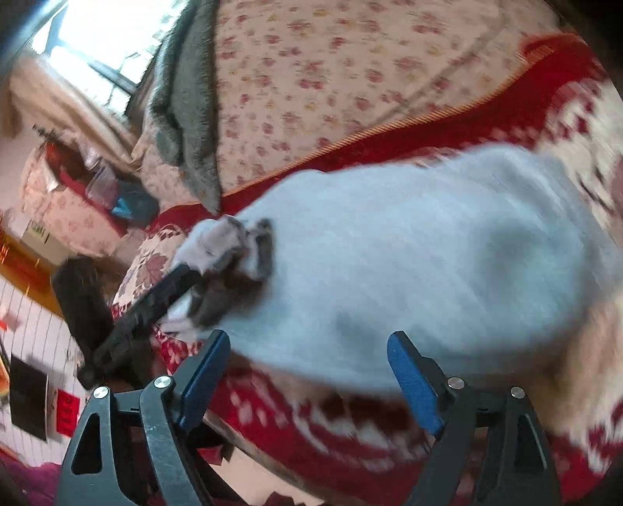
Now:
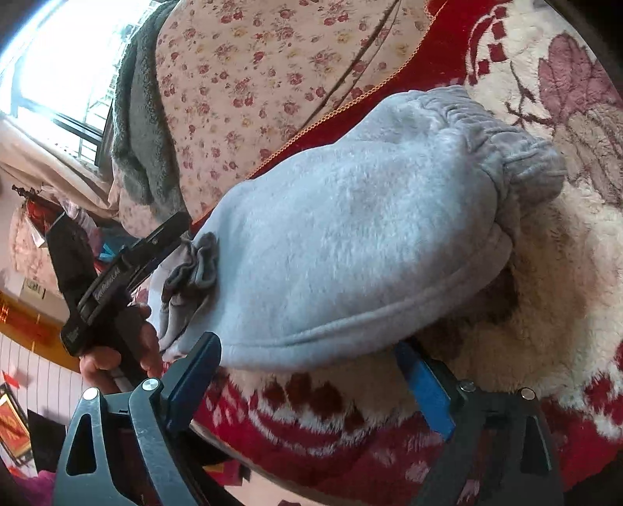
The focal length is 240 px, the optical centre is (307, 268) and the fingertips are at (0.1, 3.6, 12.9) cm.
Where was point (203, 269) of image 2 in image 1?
[258, 260]
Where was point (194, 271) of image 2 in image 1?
[244, 259]
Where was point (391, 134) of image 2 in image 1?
[499, 185]
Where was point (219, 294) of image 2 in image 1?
[269, 291]
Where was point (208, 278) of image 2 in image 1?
[261, 270]
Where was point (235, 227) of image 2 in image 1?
[299, 221]
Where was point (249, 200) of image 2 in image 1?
[321, 197]
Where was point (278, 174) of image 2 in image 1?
[367, 182]
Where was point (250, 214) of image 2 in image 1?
[322, 213]
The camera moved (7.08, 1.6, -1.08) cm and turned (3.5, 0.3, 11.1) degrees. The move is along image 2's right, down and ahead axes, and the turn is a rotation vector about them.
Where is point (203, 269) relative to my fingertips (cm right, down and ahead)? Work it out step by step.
In image 1: (258, 260)
Lens distortion: too large to triangulate
Depth ≈ 27.9 cm
Right of the camera ≈ -13.0 cm
Down from the camera ≈ 0.2 cm
Offset = (right, down, depth) − fingertips = (-13.0, 0.2, 27.9) − (0.1, 3.6, 12.9) = (-13.1, -3.4, 15.0) cm
Is that point where the fingertips would close? no
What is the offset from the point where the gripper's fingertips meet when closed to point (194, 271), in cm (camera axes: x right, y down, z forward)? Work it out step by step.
In image 1: (244, 259)
Lens distortion: too large to triangulate
Depth ≈ 28.1 cm
Right of the camera ≈ -14.4 cm
Down from the camera ≈ 0.5 cm
Offset = (right, down, depth) − fingertips = (-14.4, 0.5, 28.1) − (0.1, 3.6, 12.9) = (-14.5, -3.1, 15.2) cm
Is that point where the fingertips would close? no
